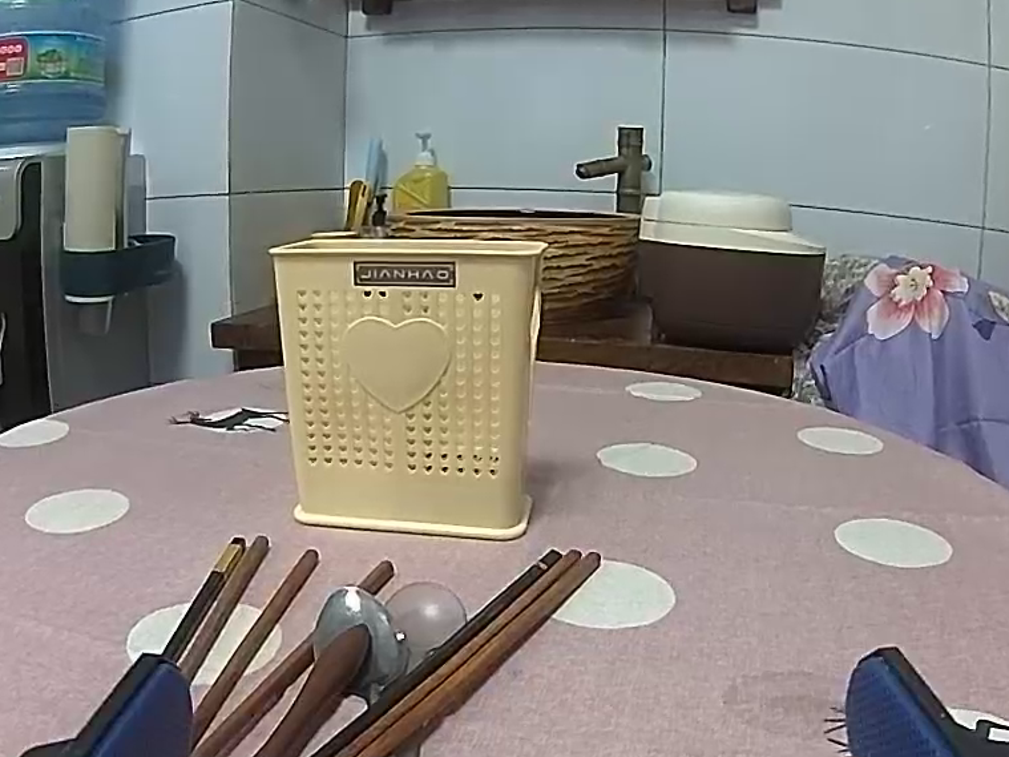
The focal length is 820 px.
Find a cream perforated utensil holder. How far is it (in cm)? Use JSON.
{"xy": [408, 343], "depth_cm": 41.3}
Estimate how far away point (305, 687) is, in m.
0.284
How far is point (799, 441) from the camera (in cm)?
62.3
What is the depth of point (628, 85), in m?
1.329
